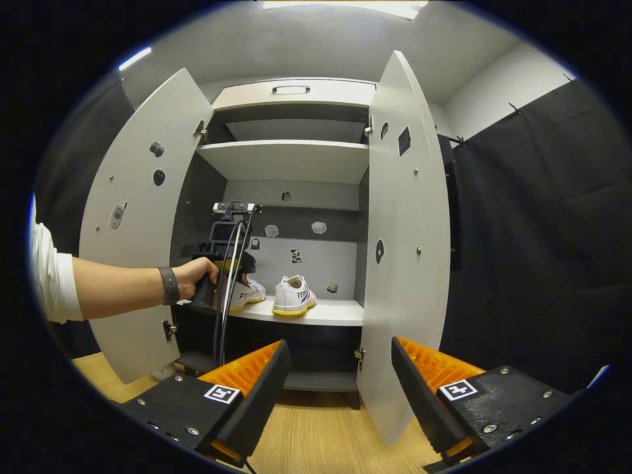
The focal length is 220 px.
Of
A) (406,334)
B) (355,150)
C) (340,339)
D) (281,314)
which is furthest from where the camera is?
(340,339)

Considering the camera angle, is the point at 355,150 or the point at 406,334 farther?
the point at 355,150

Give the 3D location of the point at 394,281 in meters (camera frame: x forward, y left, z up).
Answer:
(0.256, -0.103, -0.066)

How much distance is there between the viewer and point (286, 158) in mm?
565

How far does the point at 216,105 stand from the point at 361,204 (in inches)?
23.87

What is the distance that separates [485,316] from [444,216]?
0.870m

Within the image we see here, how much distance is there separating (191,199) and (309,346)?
63.1 cm

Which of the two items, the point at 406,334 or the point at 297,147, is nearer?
the point at 406,334

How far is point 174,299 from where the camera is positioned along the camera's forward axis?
257mm

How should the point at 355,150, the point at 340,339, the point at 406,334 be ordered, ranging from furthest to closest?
the point at 340,339
the point at 355,150
the point at 406,334

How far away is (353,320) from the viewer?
0.399 metres

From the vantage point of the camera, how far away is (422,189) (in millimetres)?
193

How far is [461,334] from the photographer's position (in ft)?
2.379

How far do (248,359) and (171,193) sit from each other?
1.571ft

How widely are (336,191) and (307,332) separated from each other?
0.581 m

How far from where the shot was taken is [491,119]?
2.978 feet

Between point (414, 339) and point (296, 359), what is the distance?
0.465 m

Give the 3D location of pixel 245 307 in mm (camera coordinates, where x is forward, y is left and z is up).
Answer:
(462, 173, -189)

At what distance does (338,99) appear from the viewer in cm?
46.9

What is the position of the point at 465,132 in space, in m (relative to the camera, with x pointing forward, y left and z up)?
(1.255, -1.254, 1.049)

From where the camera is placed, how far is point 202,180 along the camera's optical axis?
566 millimetres

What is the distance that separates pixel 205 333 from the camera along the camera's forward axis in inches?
22.41

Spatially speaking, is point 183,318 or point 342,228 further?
point 342,228
